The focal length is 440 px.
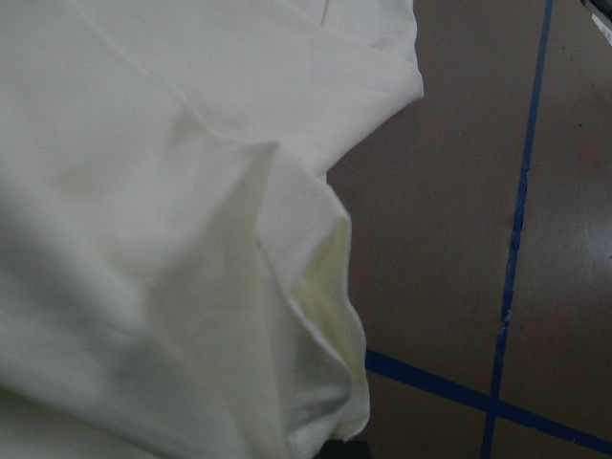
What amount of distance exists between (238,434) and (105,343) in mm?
55

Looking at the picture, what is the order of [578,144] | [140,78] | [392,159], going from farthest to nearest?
[578,144] → [392,159] → [140,78]

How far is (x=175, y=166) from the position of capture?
170mm

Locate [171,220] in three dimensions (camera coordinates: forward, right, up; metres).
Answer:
(0.164, -0.050, 0.003)

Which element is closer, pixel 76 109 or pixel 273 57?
pixel 76 109

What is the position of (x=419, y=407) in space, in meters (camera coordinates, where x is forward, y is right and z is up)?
(0.243, 0.062, -0.099)

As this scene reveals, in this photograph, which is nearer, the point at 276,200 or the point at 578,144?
the point at 276,200

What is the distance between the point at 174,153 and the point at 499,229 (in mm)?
233

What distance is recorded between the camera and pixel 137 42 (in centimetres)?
17.4

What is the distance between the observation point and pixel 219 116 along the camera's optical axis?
0.613ft

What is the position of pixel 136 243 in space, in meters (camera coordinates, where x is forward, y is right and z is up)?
(0.155, -0.060, -0.005)

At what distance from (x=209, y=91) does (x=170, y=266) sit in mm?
77

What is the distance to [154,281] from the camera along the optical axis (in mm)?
157

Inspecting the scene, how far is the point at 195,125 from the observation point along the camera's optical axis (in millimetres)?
176

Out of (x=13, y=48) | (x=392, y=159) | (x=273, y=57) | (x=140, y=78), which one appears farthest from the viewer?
(x=392, y=159)

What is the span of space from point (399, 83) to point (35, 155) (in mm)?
171

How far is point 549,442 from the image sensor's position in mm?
316

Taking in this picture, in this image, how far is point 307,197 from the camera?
17.9 centimetres

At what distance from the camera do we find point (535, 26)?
375mm

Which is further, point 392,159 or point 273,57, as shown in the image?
point 392,159

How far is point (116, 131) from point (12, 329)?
7.3 centimetres

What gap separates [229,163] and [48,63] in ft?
0.230

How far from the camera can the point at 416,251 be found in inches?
10.07
